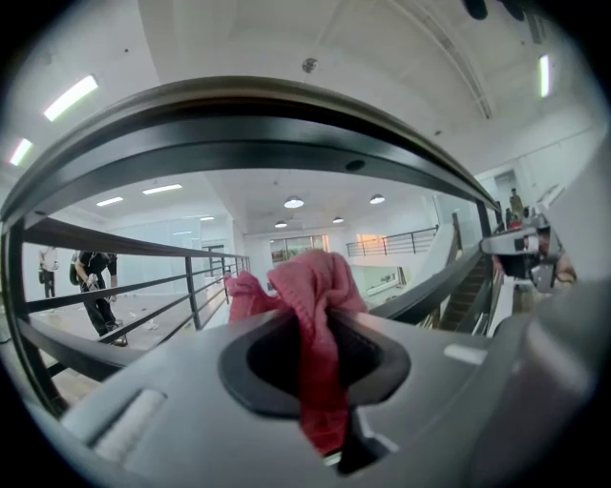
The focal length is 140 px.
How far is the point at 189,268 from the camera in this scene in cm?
101.6

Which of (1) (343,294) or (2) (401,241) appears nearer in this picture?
(1) (343,294)

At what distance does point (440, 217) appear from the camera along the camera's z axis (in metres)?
4.078

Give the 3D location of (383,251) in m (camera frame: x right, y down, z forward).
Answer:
(3.274, 0.597, 5.731)

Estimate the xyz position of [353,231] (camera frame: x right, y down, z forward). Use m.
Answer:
(2.452, -0.325, 7.329)

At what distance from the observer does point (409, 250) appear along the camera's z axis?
4.700 m

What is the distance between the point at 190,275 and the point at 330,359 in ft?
4.523

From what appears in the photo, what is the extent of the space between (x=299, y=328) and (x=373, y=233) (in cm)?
684.3

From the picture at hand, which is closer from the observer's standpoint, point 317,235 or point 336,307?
point 336,307

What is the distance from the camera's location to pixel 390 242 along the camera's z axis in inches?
213.33

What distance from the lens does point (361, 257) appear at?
687.5 centimetres

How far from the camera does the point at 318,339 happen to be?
0.326ft

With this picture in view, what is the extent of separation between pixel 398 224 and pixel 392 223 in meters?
0.273

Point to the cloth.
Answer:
(311, 315)

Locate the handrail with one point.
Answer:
[238,130]

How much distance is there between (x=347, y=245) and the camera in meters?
7.752

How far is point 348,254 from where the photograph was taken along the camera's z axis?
7709 mm

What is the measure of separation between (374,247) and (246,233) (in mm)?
5998
